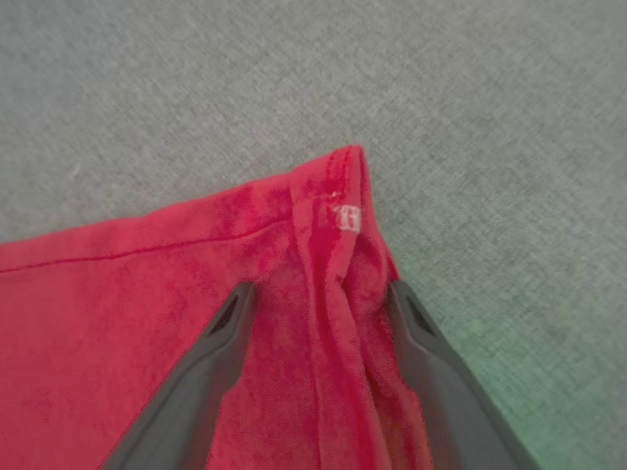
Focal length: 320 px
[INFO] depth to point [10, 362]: 0.12m
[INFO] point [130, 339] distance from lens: 0.11m
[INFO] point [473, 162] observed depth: 0.12m
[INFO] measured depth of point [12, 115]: 0.13m
